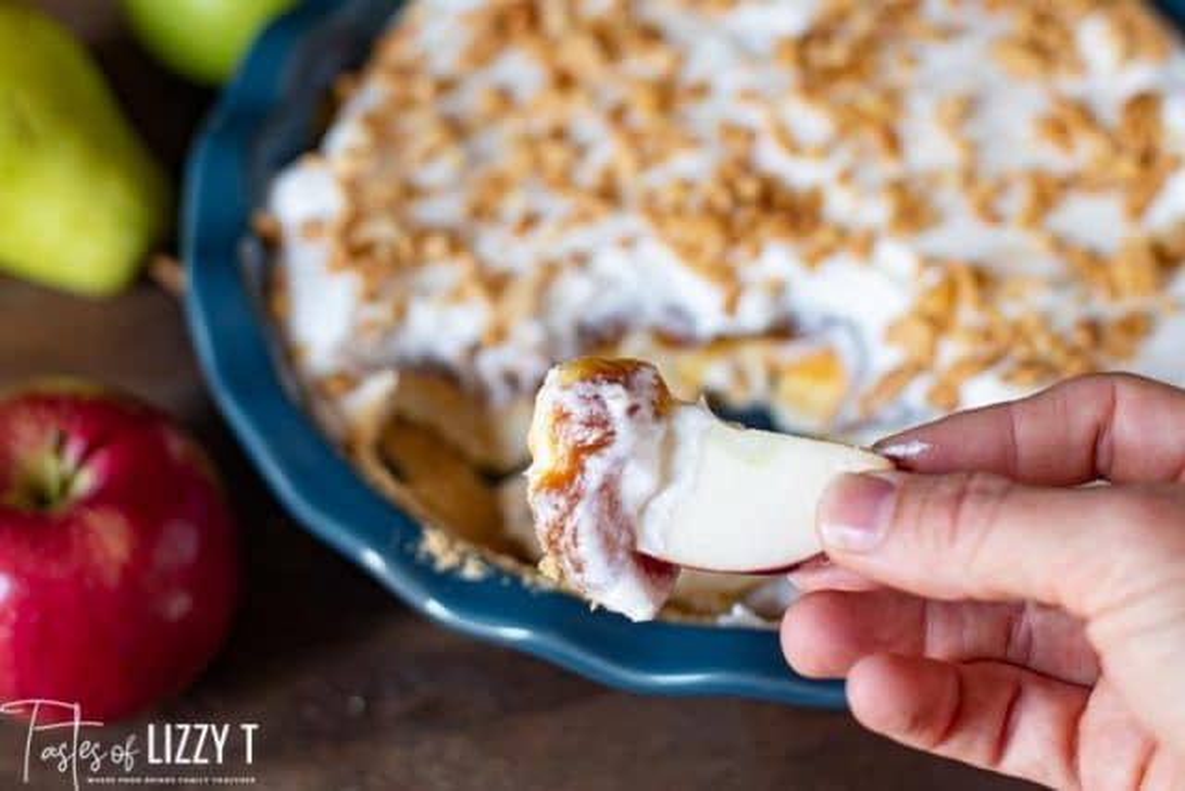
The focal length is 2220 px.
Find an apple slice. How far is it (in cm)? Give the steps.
Location: (665, 488)
Edge pixels: (532, 465), (887, 465)
Apparent size = 887 − 532 = 355 px
True size ≈ 6.2 cm
Depth = focal length × true size ÷ apparent size = 2220 × 6.2 ÷ 355 = 38.8 cm
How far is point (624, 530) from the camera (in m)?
0.389
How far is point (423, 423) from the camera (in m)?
0.539
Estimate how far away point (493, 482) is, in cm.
54.6
